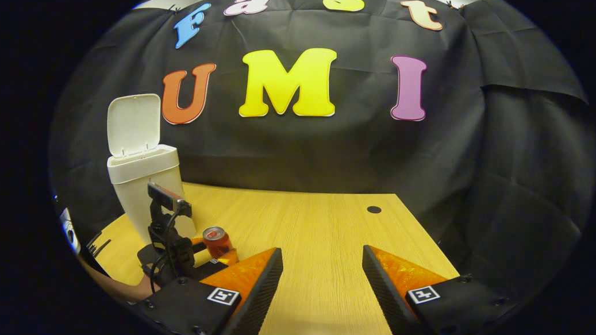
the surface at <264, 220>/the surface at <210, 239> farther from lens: the surface at <264, 220>
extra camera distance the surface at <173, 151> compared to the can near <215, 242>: 0.06 m
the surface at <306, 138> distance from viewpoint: 0.66 m
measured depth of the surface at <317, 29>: 0.52 m
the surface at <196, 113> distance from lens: 0.66 m
